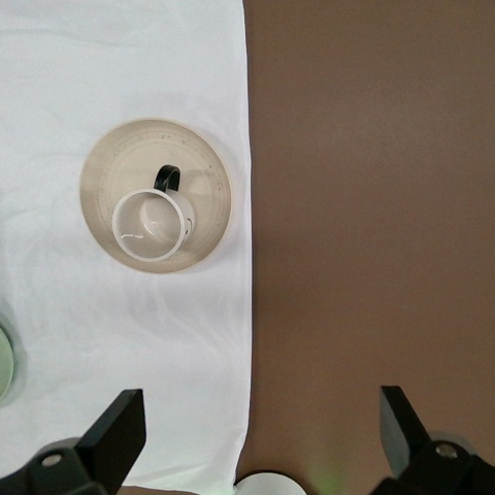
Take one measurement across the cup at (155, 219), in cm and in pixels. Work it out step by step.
Physical size ≈ 11.1 cm
Opposite edges: (120, 245), (186, 197)
Size in pixels = sqrt((186 - 120)^2 + (245 - 197)^2) = 82 px
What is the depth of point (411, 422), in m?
0.120
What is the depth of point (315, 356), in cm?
64.2
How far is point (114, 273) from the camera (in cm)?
62.6
